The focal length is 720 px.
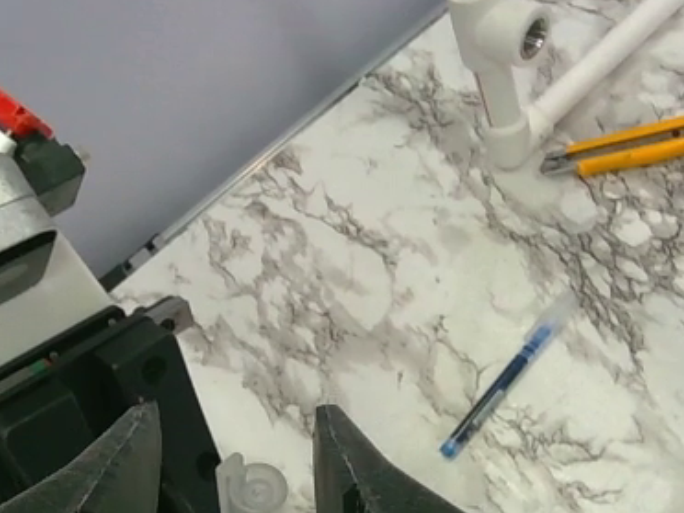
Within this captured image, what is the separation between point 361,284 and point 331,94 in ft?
0.80

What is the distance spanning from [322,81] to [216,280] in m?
0.24

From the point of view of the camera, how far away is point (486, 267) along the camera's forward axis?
558 millimetres

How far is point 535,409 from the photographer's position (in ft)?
1.60

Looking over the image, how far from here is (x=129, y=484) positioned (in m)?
0.10

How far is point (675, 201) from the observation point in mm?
542

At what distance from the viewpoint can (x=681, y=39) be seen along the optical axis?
24.37 inches

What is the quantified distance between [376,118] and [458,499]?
0.35m

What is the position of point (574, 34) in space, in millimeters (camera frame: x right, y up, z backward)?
(196, 188, -657)

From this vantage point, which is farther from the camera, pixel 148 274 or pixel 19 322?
pixel 148 274

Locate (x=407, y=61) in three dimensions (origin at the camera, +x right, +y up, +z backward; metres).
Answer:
(0.059, 0.181, -0.704)

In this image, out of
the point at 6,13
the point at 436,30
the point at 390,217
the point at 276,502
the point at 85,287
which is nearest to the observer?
the point at 276,502

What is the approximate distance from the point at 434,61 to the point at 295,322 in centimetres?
28.3

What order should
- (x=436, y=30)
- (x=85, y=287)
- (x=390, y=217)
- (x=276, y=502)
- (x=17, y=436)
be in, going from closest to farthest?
1. (x=276, y=502)
2. (x=17, y=436)
3. (x=85, y=287)
4. (x=390, y=217)
5. (x=436, y=30)

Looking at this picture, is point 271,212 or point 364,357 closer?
point 364,357

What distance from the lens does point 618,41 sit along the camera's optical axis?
604 mm

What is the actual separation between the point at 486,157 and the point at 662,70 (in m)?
0.15

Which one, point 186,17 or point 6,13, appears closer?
point 6,13

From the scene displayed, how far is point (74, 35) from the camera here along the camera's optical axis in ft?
1.86

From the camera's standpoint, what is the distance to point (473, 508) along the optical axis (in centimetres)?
46.3

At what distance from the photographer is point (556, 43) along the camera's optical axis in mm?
658

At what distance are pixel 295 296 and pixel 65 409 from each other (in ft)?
1.39

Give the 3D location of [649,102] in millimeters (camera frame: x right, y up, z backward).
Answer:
(235, 117, -595)
